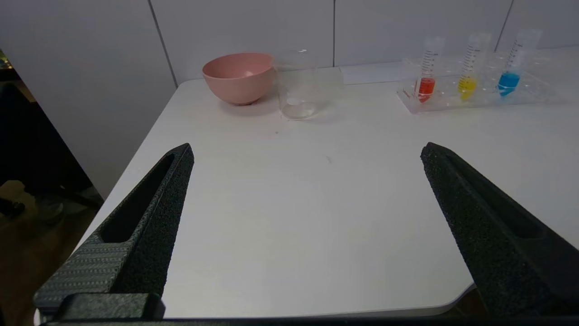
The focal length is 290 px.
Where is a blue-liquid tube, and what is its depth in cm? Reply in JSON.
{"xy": [529, 35], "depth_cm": 45.4}
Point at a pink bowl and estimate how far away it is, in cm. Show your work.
Pixel: (236, 85)
Edge pixels: (207, 83), (274, 75)
Size in the image = √((274 − 207)² + (83 − 75)²) = 67 px
Actual size ≈ 12.9 cm
Depth = focal length × actual size ÷ size in the image = 290 × 12.9 ÷ 67 = 55.8 cm
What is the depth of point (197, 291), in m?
0.298
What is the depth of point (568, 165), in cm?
38.5
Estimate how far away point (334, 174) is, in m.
0.411
